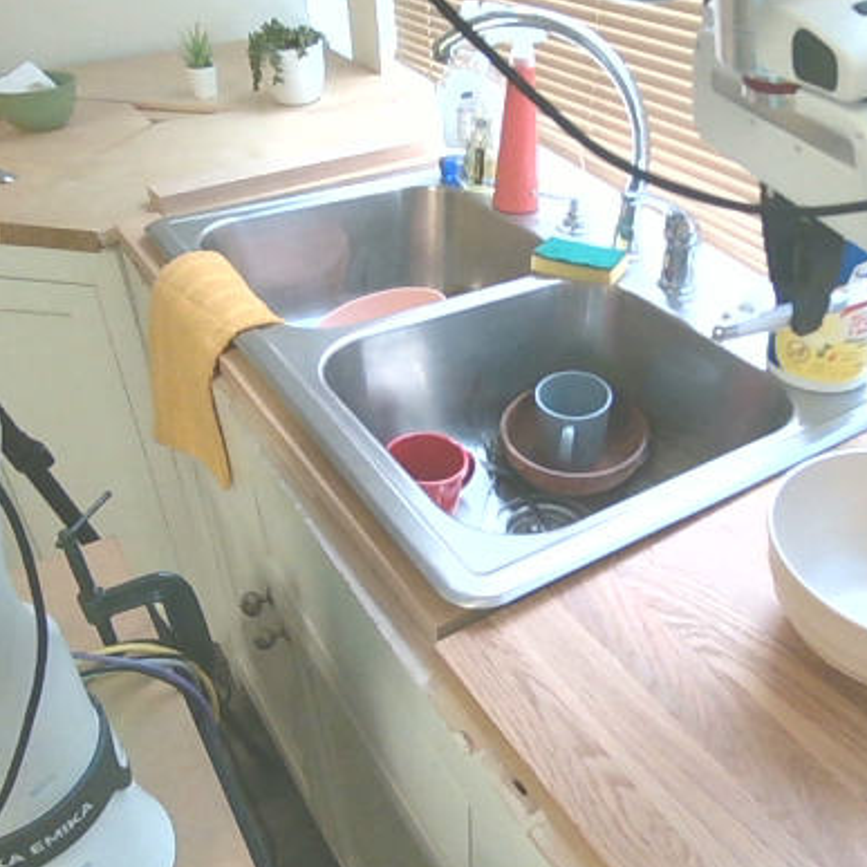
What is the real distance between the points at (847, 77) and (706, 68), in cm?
16.2
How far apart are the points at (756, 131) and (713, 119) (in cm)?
5.1
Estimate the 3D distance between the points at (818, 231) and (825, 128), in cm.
6.8
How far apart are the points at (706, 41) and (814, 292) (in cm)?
15.9
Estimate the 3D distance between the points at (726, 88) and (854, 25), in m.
0.137
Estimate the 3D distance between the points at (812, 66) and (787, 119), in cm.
6.8
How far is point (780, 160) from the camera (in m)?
0.481
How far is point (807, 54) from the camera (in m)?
0.398
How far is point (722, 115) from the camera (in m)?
0.526
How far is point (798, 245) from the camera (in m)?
0.511
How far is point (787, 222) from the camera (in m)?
0.519
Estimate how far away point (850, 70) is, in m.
0.375
